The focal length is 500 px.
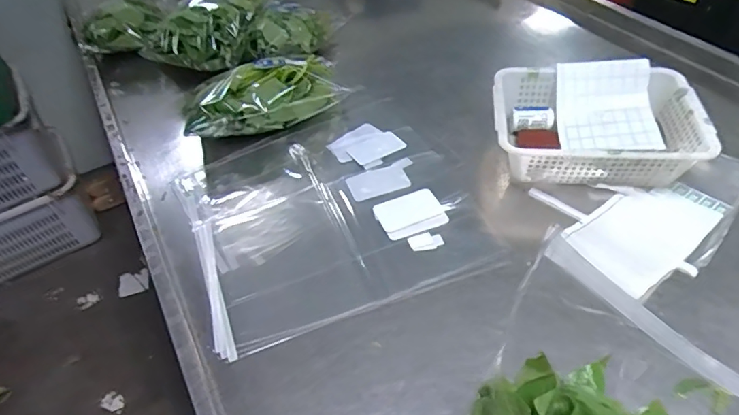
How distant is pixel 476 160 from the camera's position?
0.895m

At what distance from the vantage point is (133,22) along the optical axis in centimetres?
108.1

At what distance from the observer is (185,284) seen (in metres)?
0.696

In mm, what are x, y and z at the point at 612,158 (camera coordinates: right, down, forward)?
(357, -71, 729)

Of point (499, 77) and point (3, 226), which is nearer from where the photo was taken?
point (499, 77)

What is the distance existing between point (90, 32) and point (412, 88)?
68.0 cm

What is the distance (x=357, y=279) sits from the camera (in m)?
0.693

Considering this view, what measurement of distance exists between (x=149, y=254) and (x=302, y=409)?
0.312m

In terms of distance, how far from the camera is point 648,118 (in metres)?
0.837

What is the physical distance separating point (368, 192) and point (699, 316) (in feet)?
1.610

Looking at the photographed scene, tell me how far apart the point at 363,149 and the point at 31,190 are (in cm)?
106.2

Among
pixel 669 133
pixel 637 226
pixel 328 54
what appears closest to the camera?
pixel 637 226

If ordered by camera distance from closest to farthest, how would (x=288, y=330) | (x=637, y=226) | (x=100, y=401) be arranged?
(x=288, y=330), (x=637, y=226), (x=100, y=401)

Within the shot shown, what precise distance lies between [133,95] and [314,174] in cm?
57.2

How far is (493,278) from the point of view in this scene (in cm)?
69.4

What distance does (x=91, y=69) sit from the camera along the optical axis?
1030 mm

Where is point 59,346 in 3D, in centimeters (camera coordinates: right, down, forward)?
(-90.9, 40.8, 145.6)

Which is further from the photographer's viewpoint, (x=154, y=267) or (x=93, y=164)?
(x=93, y=164)

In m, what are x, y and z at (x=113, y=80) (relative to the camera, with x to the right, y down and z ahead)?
(-0.551, -0.273, 1.068)

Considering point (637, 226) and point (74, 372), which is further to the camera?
point (74, 372)

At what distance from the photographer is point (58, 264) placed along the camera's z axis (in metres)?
1.593

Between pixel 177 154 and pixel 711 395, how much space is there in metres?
0.899

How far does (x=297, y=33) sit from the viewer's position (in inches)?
42.48
